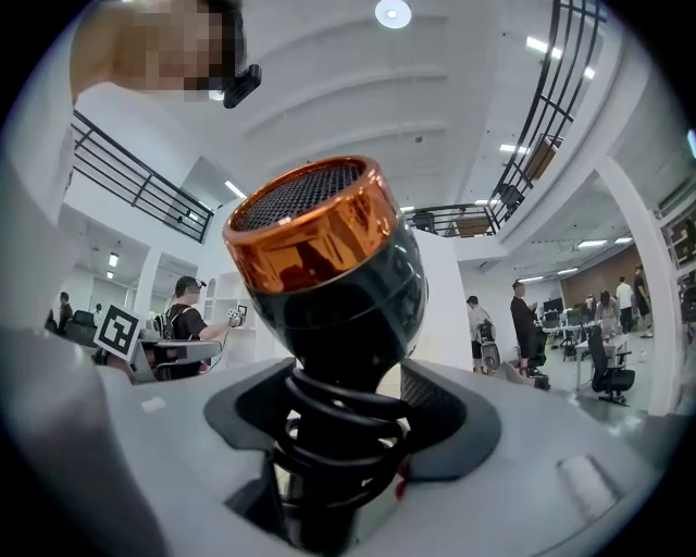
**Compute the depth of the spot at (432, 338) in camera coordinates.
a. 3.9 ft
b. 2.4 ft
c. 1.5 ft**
a

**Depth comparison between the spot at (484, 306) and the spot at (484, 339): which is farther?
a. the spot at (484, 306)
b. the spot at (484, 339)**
a

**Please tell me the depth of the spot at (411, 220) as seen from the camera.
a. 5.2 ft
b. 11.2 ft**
b

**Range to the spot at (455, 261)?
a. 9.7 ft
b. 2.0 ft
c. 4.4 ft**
c

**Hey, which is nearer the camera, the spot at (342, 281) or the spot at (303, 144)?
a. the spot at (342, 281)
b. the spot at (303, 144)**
a

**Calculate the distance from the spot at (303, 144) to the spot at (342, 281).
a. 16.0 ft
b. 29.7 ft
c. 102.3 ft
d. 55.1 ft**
a

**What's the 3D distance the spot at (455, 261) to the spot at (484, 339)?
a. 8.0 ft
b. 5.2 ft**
b

